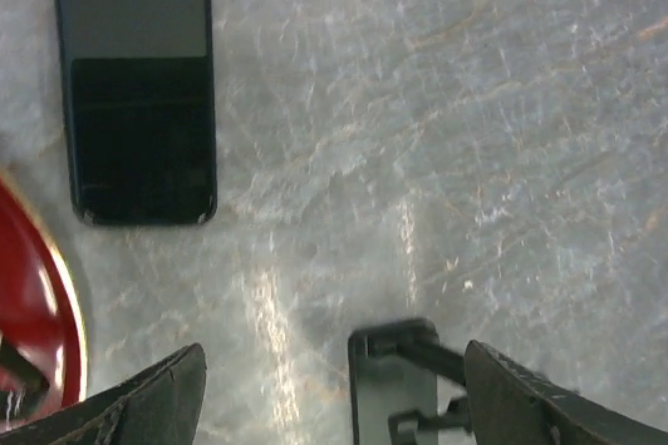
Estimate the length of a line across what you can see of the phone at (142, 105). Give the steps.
Actual size ≈ 7.5 cm
Edges: (64, 108), (213, 104)
Size in pixels = √((213 - 64)² + (108 - 104)²) = 149 px
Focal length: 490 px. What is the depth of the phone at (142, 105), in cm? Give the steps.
Depth = focal length · actual size / size in pixels = 490 · 7.5 / 149 = 24.7 cm
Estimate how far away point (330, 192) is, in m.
0.324
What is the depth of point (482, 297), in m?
0.394
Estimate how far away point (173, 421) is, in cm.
12.1
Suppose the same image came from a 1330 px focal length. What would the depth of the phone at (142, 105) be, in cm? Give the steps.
Depth = focal length · actual size / size in pixels = 1330 · 7.5 / 149 = 66.9 cm
